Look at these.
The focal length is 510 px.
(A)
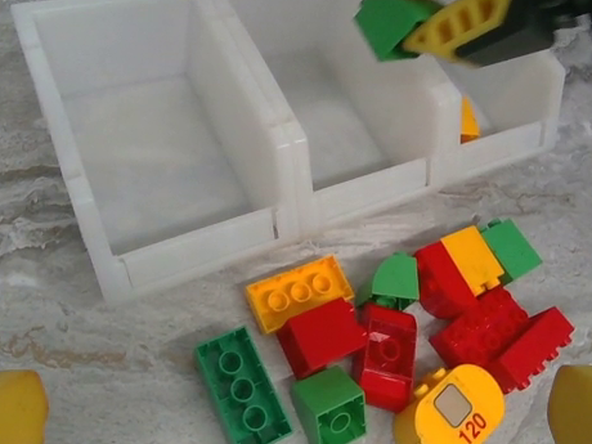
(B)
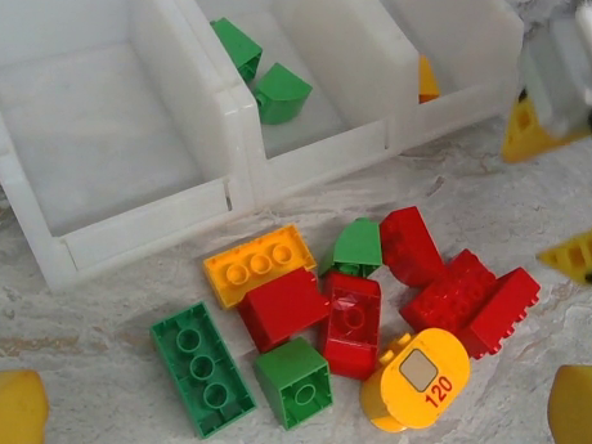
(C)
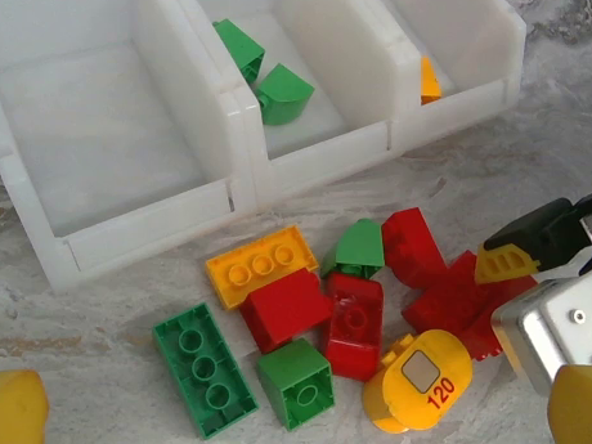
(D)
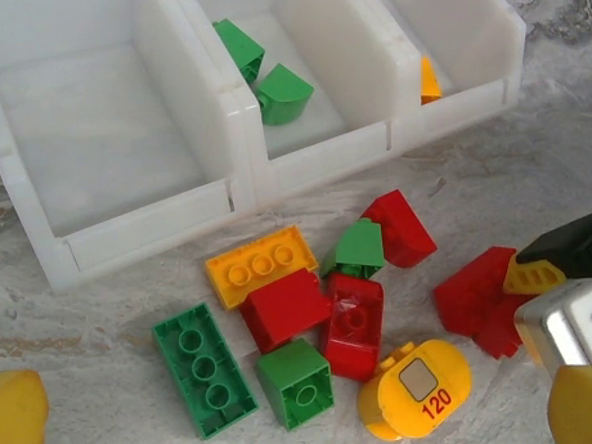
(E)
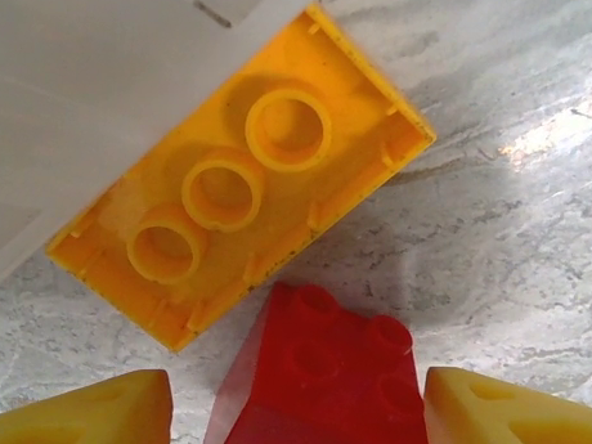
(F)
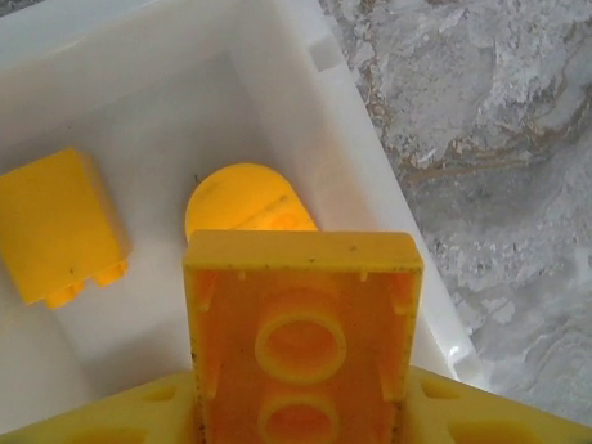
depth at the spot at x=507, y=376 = 0.228 m
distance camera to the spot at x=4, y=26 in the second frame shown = 0.300 m
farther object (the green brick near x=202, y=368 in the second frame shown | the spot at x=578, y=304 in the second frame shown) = The spot at x=578, y=304 in the second frame shown
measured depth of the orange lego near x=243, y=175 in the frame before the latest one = 0.081 m
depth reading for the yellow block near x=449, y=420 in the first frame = 0.285 m
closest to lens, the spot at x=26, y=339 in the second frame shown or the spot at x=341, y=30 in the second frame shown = The spot at x=26, y=339 in the second frame shown
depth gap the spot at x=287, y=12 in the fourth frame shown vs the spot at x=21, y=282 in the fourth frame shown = 0.118 m
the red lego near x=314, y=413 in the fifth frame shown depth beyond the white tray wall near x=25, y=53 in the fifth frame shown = 0.032 m
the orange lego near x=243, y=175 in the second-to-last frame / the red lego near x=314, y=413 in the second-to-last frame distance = 0.038 m
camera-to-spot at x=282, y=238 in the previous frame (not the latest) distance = 0.087 m
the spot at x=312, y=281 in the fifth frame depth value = 0.104 m
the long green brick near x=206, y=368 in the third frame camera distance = 0.271 m
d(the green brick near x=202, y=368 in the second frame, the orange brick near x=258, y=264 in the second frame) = 0.072 m
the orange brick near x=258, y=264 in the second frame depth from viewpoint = 0.312 m
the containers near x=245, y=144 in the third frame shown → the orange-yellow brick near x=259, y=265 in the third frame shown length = 0.076 m
